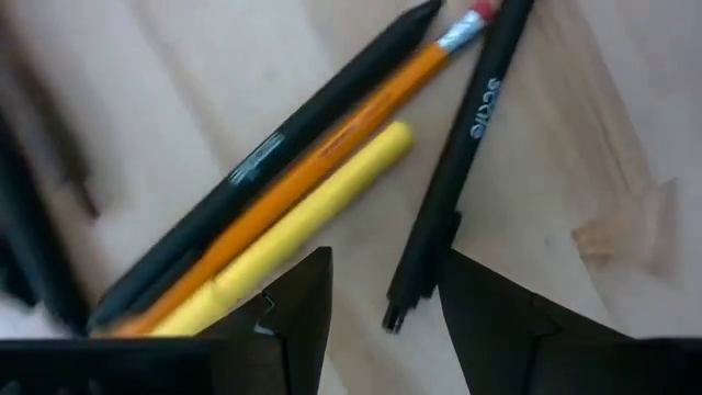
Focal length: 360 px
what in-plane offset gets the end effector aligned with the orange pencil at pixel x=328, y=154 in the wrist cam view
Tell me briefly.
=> About 18 mm to the left and 31 mm up.
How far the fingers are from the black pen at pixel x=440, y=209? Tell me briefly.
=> Something like 24 mm.
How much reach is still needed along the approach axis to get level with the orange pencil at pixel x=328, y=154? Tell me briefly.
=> 13 mm along the approach axis.
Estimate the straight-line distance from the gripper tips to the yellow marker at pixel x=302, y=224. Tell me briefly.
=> That's about 29 mm.
